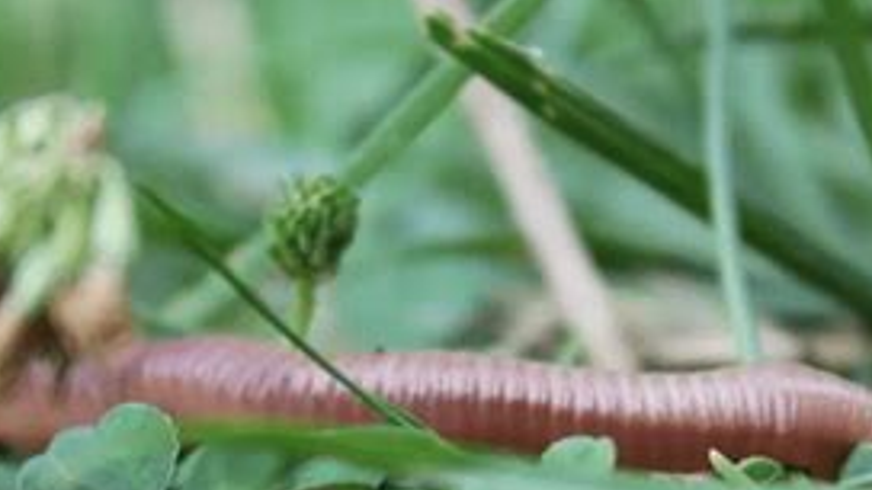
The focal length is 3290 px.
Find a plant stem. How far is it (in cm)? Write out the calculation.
Position in the image: (267, 312)
Edge pixels: (139, 190), (431, 433)
Apparent size = √((431 - 139)² + (433 - 190)²) = 380 px
True size ≈ 2.5 cm
Distance = focal length · true size / apparent size = 3290 · 2.5 / 380 = 21.6 cm
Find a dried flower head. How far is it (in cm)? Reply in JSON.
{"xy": [17, 245], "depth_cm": 18.4}
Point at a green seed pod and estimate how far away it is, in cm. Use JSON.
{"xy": [312, 228], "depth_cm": 22.0}
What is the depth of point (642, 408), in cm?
21.8
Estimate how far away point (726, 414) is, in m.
0.219
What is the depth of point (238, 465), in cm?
20.6
